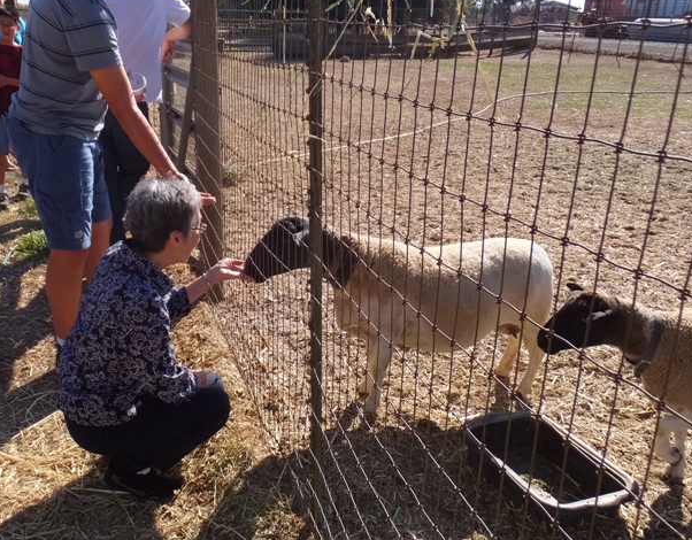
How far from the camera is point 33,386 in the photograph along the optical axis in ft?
12.7

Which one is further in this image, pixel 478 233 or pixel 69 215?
pixel 478 233

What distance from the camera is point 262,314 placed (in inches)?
171

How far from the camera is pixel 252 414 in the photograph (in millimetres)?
3711

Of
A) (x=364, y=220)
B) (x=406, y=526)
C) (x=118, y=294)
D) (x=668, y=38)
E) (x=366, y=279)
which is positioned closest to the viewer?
(x=668, y=38)

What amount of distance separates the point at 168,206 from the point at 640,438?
9.19 feet

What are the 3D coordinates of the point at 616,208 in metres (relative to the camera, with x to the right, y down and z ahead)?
(2.92, -0.66, 7.30)

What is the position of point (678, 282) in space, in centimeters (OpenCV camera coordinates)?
(265, 10, 540)

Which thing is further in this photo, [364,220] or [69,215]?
[364,220]

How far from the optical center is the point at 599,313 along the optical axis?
8.97 feet

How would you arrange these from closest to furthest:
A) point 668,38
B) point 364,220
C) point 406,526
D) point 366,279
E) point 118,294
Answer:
point 668,38 < point 118,294 < point 406,526 < point 366,279 < point 364,220

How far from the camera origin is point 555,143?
10.8m

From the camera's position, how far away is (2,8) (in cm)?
625

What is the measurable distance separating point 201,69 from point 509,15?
3.54 m

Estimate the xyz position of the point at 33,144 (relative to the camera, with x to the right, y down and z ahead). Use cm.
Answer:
(-151, -61, 315)

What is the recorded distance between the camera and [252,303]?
16.0ft

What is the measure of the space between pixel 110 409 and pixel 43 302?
8.55 ft

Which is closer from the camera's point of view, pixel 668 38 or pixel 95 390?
pixel 668 38

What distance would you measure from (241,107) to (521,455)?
2702 millimetres

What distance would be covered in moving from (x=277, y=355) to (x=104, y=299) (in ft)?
6.21

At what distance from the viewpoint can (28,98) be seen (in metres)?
3.11

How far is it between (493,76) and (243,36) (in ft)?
34.2

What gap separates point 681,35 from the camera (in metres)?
1.19
